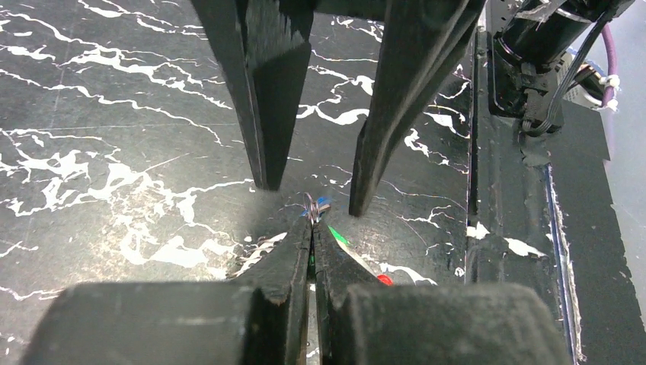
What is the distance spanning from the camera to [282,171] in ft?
0.457

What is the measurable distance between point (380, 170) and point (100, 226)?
7.01 inches

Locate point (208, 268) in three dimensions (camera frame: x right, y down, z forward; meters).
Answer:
(-0.065, 0.049, 0.197)

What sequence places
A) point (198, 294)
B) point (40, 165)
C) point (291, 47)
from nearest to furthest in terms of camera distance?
point (198, 294) < point (291, 47) < point (40, 165)

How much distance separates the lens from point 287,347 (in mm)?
58

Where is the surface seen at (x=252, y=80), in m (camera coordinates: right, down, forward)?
(-0.020, -0.033, 0.102)

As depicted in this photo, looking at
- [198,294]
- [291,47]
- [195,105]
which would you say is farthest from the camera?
[195,105]

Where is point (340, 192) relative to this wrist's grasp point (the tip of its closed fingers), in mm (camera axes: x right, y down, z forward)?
(19, -13, 87)

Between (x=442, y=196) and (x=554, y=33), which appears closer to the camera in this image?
(x=442, y=196)

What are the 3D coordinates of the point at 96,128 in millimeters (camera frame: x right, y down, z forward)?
(-156, -40, 230)

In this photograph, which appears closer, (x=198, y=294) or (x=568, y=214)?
(x=198, y=294)

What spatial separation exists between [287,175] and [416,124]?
0.405 ft

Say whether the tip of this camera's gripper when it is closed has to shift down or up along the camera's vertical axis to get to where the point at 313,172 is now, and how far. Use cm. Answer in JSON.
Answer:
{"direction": "up", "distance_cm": 2.8}

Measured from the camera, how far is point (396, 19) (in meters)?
0.078

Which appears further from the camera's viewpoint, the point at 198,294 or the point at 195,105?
the point at 195,105

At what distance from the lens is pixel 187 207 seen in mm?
213

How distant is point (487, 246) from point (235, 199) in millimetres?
183

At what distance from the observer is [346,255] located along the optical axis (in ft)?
0.322

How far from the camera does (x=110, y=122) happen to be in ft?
0.771

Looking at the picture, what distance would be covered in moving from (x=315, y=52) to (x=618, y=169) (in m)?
0.295

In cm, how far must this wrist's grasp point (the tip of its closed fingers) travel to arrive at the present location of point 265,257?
5.4

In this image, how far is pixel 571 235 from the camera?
0.817 feet

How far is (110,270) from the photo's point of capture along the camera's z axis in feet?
0.615

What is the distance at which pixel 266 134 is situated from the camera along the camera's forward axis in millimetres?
117

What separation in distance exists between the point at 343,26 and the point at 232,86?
0.268m

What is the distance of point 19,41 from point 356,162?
1.010 feet

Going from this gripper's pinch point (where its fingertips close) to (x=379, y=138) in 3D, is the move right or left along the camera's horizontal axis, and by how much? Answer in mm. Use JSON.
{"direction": "right", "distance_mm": 21}
